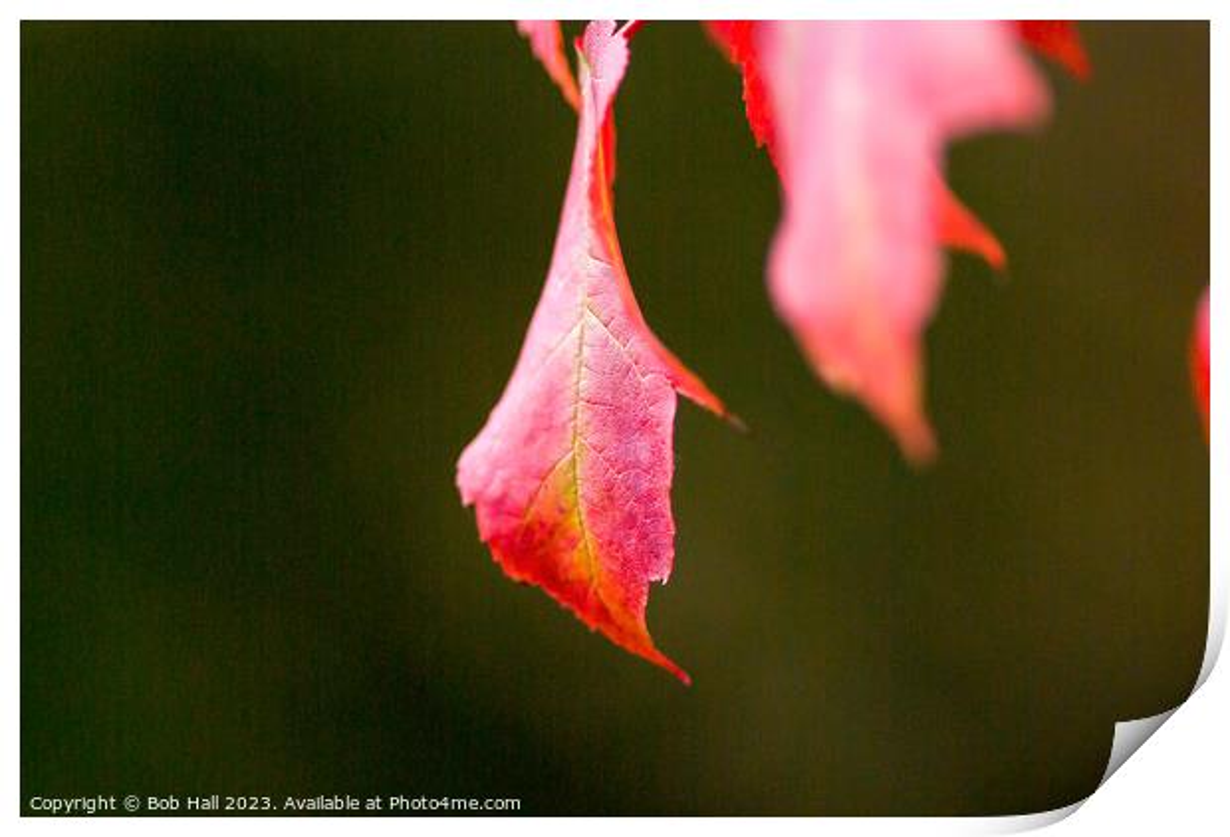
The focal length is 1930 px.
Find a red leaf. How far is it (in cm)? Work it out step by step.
Position in the image: (588, 409)
Opposite edges: (582, 617), (594, 22)
Apparent span = √((594 - 582)² + (617 - 22)²) = 595 px
Actual span ≈ 7.1 cm
Distance from the camera = focal length × actual span / apparent span = 1930 × 7.1 / 595 = 23.0 cm
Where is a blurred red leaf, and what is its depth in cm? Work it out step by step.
Position in the image: (879, 189)
Opposite edges: (856, 395), (899, 22)
Apparent span = √((899 - 856)² + (395 - 22)²) = 375 px
Actual span ≈ 3.8 cm
Distance from the camera = focal length × actual span / apparent span = 1930 × 3.8 / 375 = 19.6 cm
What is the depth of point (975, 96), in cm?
19.0
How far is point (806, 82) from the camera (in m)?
0.198
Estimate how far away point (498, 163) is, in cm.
26.2
